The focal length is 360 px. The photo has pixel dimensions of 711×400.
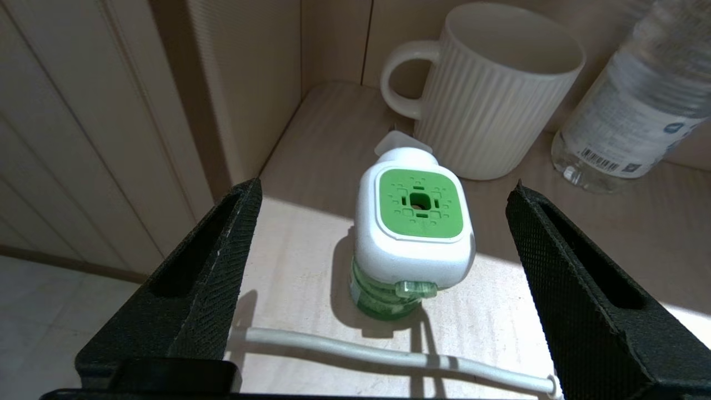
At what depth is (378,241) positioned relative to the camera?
5.46 inches

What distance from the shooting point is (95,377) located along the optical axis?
59 mm

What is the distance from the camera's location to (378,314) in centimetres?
18.9

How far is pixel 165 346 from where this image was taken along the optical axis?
6.2 centimetres

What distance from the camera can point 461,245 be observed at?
140 millimetres

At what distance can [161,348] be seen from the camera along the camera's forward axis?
0.062 metres

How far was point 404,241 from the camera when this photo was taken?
13.9 cm

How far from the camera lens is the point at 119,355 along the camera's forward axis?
0.199 ft
